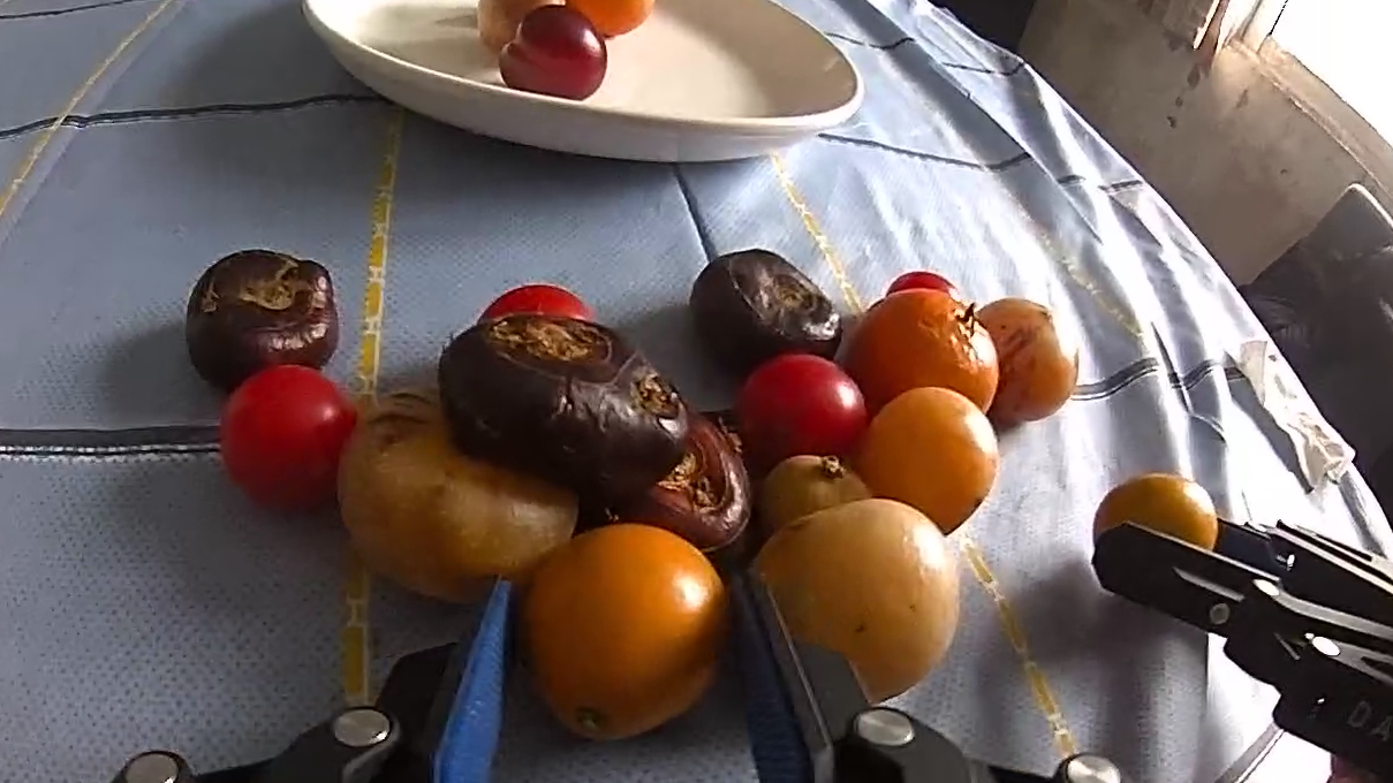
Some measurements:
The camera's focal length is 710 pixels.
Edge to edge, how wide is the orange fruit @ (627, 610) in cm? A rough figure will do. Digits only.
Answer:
3
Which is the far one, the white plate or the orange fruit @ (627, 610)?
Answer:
white plate
